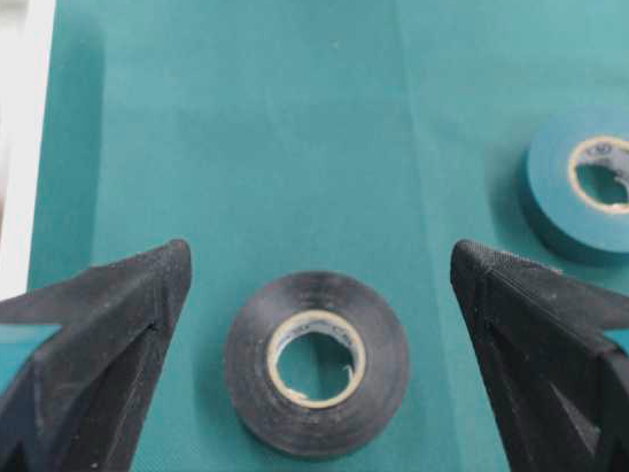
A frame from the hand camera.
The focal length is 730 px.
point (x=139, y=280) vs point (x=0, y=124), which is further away Point (x=0, y=124) is further away.
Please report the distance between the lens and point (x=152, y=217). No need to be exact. Somewhere near 12 inches.
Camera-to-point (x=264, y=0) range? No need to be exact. It's roughly 14 inches from the lens.
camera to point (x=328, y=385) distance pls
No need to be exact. Close to 11 inches.
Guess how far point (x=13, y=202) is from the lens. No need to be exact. Close to 11 inches.
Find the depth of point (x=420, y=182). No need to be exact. Somewhere near 13 inches.
